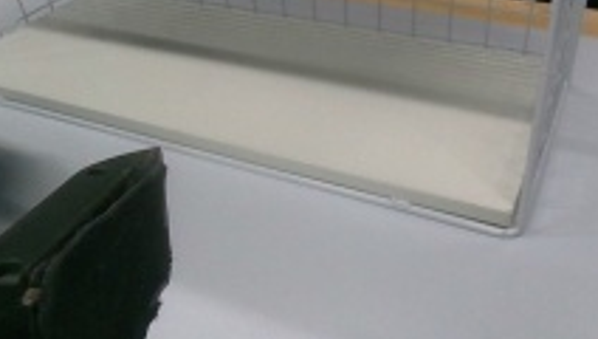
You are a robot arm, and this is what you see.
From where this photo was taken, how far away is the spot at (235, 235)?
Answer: I'd estimate 30.4 cm.
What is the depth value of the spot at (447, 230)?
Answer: Depth: 29.3 cm.
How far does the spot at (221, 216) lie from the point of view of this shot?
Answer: Estimated at 31.6 cm.
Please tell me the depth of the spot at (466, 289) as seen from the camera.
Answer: It's about 26.4 cm away.
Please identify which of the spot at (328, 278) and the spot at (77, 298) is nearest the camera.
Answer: Closer: the spot at (77, 298)
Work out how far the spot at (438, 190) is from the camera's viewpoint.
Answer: The depth is 29.5 cm.
